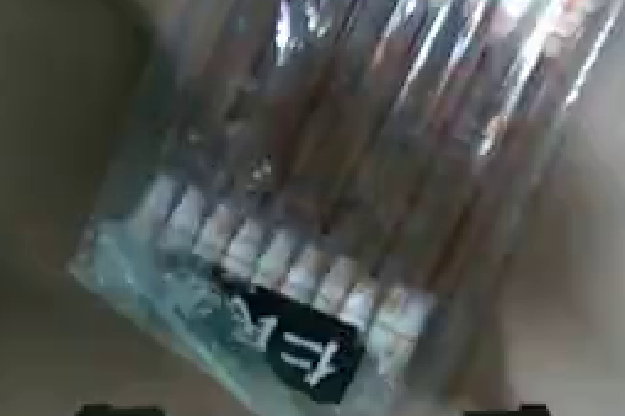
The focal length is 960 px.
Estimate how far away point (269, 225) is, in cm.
17.7
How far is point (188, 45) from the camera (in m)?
0.172
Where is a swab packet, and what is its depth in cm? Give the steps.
Pixel: (370, 99)
Opposite edges: (163, 31), (529, 201)
Size in the image = sqrt((529 - 163)^2 + (201 - 31)^2) = 404 px
Real size ≈ 7.3 cm
Distance from the camera = focal length * real size / size in the image = 960 * 7.3 / 404 = 17.3 cm
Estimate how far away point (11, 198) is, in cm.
18.2
